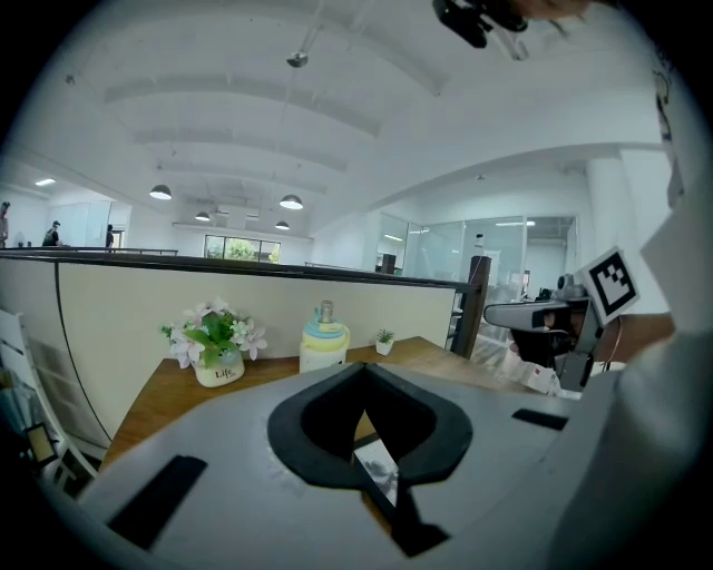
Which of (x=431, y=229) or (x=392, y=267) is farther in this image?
(x=431, y=229)

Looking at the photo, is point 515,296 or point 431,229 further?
point 431,229

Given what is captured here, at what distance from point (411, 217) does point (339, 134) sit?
245.0cm

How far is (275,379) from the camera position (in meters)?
0.369

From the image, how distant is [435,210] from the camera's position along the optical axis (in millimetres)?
3721

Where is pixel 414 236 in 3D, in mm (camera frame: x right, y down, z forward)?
(1382, -1124, 4046)

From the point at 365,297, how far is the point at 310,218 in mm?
5362

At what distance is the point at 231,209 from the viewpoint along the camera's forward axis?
418.4 centimetres

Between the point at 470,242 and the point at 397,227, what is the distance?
5.494ft

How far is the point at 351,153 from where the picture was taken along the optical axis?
3034mm

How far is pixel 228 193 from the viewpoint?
3.858 meters

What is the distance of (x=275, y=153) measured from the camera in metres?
2.823

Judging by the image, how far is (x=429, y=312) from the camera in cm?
80.8

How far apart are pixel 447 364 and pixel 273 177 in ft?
16.313

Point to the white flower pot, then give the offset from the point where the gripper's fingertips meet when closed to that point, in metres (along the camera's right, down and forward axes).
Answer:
[220, 372], offset (-0.327, 0.156, 0.178)

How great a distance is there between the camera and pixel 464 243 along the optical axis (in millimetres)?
3242

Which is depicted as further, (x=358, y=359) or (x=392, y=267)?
(x=392, y=267)

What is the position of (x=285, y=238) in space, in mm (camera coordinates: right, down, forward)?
(-2371, -1348, 5000)
